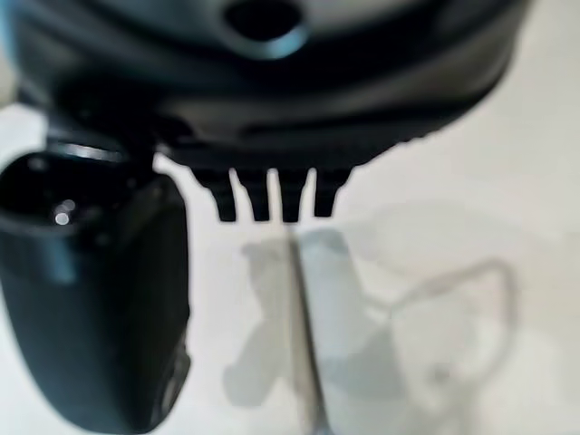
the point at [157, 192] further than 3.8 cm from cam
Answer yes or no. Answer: Yes
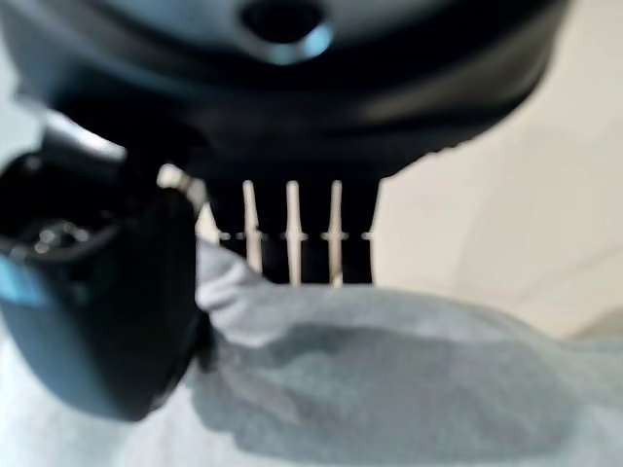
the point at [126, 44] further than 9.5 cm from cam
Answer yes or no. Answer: No
